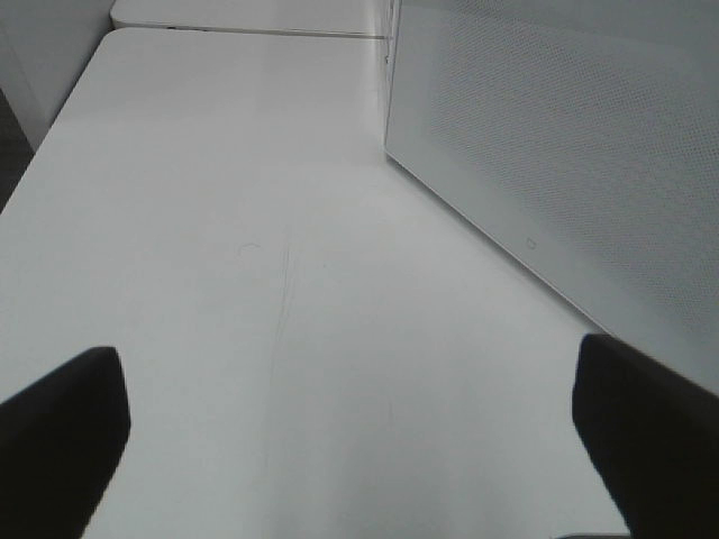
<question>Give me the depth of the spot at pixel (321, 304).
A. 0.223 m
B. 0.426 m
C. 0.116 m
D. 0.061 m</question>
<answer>B</answer>
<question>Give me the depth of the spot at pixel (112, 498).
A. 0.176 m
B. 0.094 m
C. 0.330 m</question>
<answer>C</answer>
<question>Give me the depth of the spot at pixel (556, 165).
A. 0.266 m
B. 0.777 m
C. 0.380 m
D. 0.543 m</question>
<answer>C</answer>
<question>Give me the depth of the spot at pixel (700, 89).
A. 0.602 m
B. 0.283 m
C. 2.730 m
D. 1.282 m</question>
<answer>B</answer>
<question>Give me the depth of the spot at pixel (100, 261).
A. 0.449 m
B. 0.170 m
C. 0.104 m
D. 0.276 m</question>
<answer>A</answer>
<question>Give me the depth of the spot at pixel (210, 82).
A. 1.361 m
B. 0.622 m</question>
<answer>B</answer>
